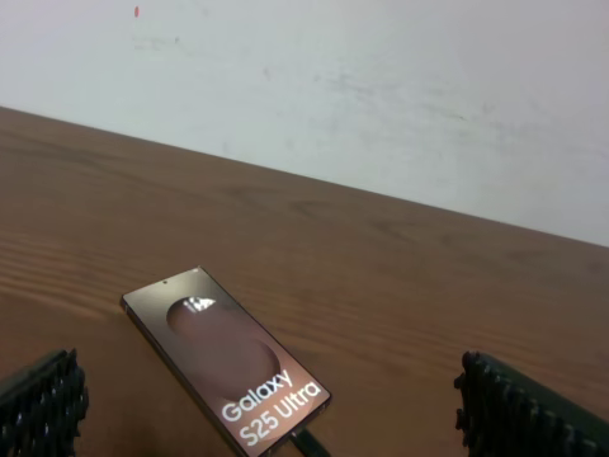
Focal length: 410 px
Prompt: What's the depth to the spot at pixel (423, 203), in m?
Response: 0.656 metres

Prompt: i need the depth for the spot at pixel (510, 72)
(in m)
Response: 0.563 metres

Prompt: Does the spot at pixel (542, 121) appear closer to the camera than the spot at pixel (326, 427) in this picture?
Response: No

Prompt: Report the point-to-point distance between the spot at pixel (43, 166) and the spot at pixel (66, 47). (in m)
Response: 0.168 metres

Prompt: Please tell me the depth of the spot at pixel (66, 47) as seen from the camera. (in m)
Response: 0.501 metres

Prompt: delta depth the spot at pixel (322, 177) vs the spot at pixel (43, 166), in m?
Response: 0.170 metres

